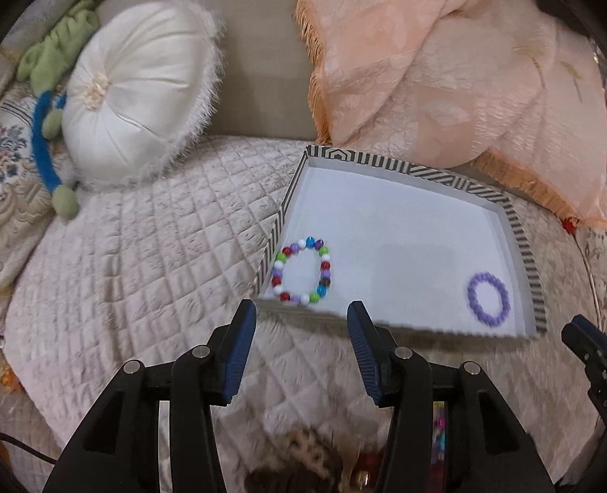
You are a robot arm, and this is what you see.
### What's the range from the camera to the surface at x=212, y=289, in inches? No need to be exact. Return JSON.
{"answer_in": 9}

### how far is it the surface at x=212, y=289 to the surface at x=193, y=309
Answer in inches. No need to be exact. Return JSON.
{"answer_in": 1}

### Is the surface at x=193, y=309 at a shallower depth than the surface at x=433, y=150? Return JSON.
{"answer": true}

